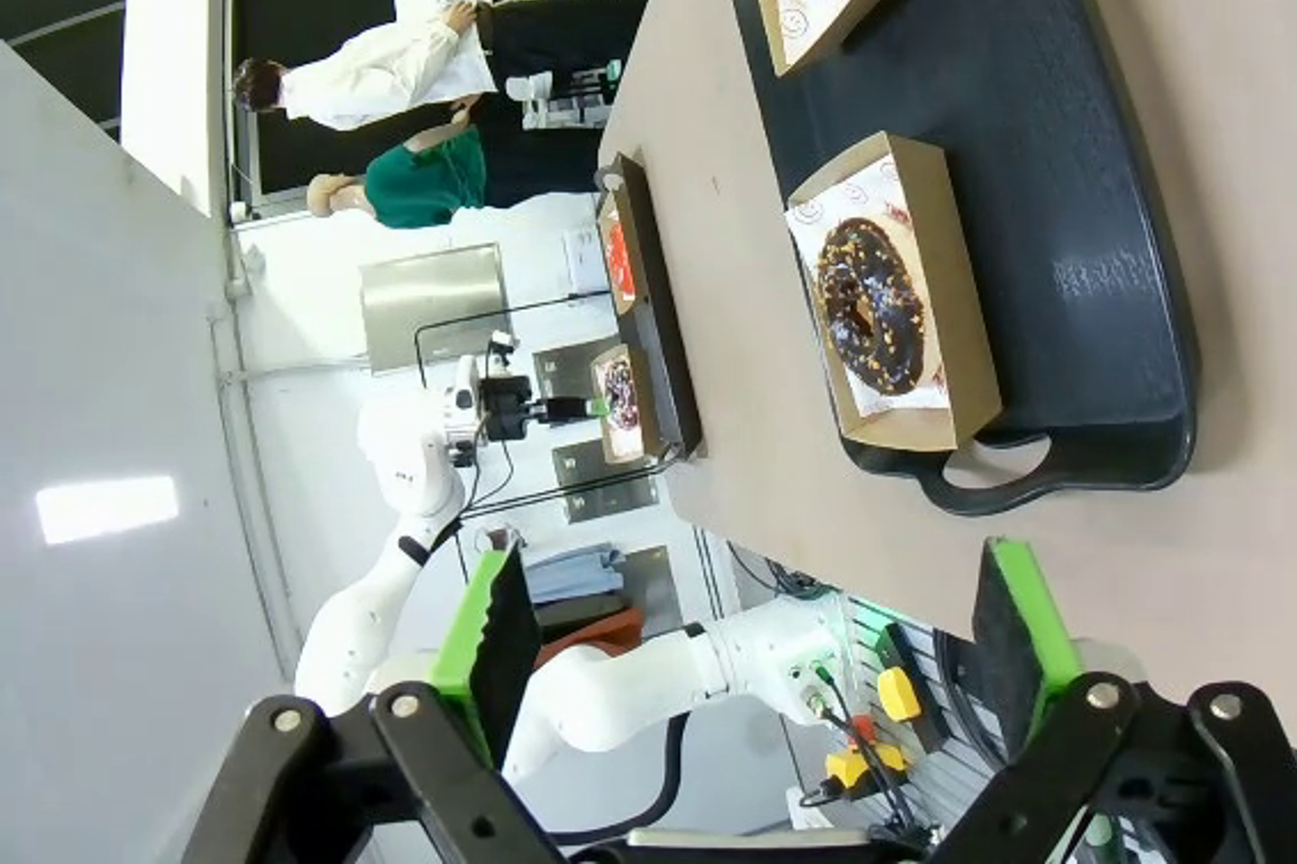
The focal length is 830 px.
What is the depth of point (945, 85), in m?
0.36
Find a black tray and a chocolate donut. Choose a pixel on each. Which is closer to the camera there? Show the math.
Black tray: pixel (975, 60), depth ≈ 33.7 cm
Chocolate donut: pixel (867, 292), depth ≈ 41.1 cm
Comparison: 33.7 < 41.1
Answer: black tray
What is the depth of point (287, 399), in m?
3.91
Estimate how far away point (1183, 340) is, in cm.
23.8
